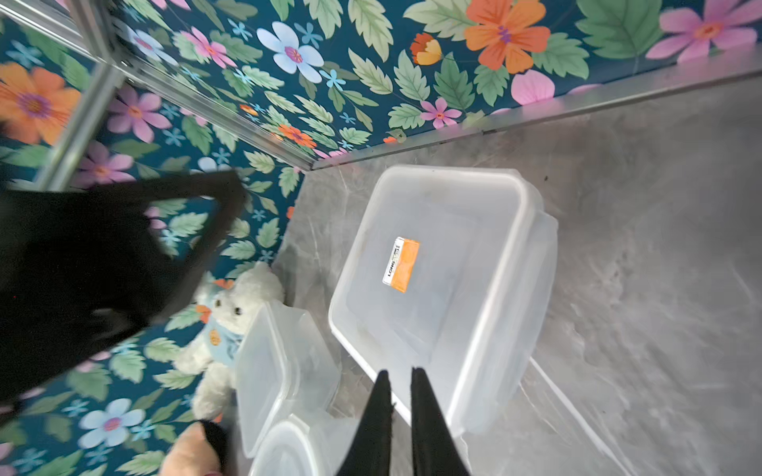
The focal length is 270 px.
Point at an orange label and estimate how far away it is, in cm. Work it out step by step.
Location: (401, 264)
Edges: (393, 287), (408, 239)
Apparent size = √((408 - 393)² + (287 - 239)²) = 50 px
Real size ≈ 4.1 cm
Distance from the camera = focal length · real size / apparent size = 270 · 4.1 / 50 = 22.1 cm
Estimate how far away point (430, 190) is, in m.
0.23
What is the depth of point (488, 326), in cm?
16.1
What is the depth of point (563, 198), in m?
0.23
